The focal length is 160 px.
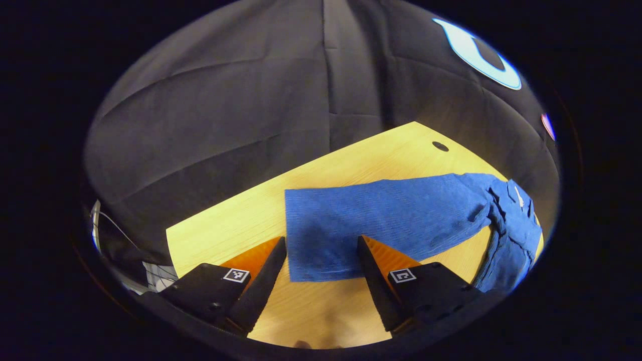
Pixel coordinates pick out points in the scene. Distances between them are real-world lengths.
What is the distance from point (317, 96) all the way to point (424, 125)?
387mm

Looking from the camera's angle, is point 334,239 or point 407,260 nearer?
point 407,260

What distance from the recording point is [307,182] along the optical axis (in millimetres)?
210

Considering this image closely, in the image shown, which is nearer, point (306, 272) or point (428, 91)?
point (306, 272)

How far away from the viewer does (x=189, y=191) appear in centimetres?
44.1

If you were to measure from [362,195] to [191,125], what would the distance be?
1.668 feet

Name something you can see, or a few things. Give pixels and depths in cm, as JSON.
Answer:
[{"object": "sleeve", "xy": [381, 220], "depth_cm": 16.3}]

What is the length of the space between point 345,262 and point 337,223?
0.047 meters

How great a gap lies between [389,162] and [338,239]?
0.173 m

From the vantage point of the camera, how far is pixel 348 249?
0.457 feet

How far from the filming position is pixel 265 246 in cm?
11.5

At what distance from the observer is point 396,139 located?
0.313 metres

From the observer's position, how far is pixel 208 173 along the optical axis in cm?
46.0

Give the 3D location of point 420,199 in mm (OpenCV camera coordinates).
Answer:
(132, 23, 183)

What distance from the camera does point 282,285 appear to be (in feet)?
0.366

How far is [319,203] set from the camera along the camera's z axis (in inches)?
7.06

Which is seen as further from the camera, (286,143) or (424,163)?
(286,143)

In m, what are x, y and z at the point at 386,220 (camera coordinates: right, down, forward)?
(0.074, 0.046, 0.163)
